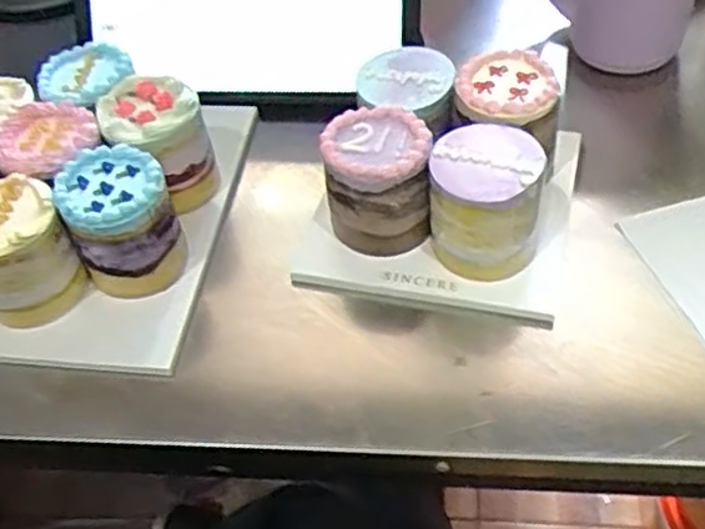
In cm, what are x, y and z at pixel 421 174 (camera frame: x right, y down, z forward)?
(3.6, -4.8, 42.5)

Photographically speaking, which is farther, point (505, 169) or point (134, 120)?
point (134, 120)

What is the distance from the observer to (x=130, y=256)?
1.402 ft

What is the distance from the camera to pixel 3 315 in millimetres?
435

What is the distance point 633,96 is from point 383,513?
0.400 metres

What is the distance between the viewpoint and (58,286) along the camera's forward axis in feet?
1.459

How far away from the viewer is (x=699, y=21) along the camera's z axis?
663 mm

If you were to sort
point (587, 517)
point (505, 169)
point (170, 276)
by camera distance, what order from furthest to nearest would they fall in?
point (587, 517)
point (170, 276)
point (505, 169)

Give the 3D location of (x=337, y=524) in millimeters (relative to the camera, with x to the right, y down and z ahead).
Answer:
(-10, 169, 519)

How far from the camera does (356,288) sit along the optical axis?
45.0 centimetres

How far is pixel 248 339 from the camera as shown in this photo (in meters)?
0.628

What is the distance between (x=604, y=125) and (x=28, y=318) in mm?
498

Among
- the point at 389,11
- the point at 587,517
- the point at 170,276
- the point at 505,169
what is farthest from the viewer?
the point at 587,517

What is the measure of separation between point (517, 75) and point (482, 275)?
0.387 feet

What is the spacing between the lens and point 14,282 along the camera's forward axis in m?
0.417

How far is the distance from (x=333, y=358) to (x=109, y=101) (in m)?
0.285

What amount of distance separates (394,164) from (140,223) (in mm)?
135

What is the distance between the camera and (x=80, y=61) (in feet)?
1.625

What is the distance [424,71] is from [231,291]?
0.214 meters

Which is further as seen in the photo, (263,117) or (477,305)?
(263,117)

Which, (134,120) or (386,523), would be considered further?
(386,523)

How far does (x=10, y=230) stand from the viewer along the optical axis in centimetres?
40.3

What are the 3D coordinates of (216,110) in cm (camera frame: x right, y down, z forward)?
(-9.5, -10.8, 55.9)
